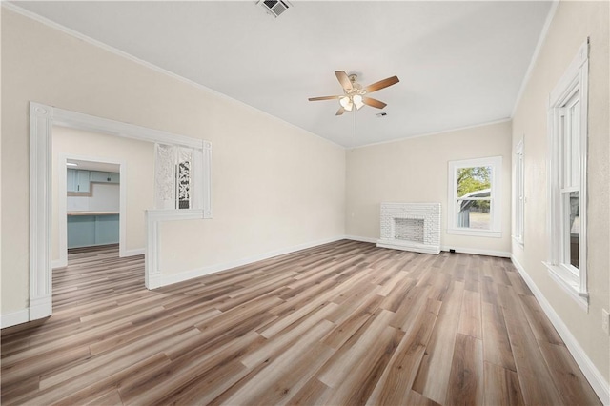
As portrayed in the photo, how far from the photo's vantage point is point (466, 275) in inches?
137

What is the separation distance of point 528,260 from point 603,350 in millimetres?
2225

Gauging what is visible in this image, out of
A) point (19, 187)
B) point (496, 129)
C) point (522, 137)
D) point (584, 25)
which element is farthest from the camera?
point (496, 129)

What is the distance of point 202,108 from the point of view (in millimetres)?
3414

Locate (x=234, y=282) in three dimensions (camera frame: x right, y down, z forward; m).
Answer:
(-0.99, 1.12, 3.14)

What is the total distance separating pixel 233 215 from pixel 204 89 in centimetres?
204

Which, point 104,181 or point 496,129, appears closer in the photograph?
point 496,129

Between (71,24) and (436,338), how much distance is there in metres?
4.52

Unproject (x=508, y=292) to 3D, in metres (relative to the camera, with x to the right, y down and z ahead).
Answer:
(2.59, 1.13, 2.84)

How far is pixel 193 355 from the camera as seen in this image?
166 cm

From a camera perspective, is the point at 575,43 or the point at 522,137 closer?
the point at 575,43

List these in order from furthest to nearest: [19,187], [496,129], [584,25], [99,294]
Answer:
[496,129]
[99,294]
[19,187]
[584,25]

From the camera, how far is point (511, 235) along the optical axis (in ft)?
14.5

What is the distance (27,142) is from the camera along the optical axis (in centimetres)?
212

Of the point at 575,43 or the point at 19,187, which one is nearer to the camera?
the point at 575,43

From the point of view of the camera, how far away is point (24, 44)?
82.4 inches

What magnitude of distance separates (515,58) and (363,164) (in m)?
4.03

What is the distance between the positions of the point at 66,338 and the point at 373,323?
264 centimetres

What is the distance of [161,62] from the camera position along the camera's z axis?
2.82 metres

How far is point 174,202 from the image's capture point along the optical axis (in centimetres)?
319

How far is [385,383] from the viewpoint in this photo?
1.39 metres

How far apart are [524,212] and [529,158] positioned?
0.77 metres

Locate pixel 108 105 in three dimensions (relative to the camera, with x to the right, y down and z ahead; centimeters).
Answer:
(-228, -113, 258)
